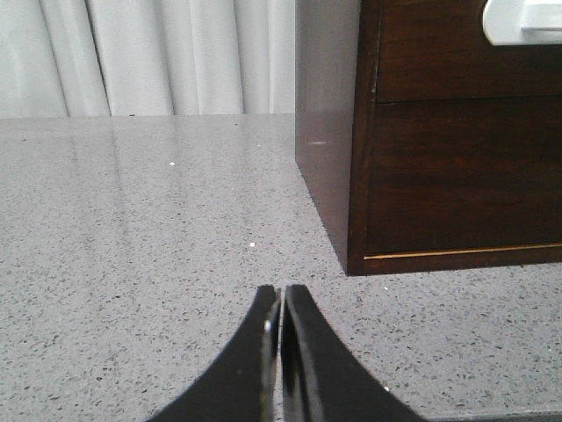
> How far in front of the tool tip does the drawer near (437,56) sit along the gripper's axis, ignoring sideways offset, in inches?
6.1
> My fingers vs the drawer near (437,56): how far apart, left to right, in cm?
right by 8.9
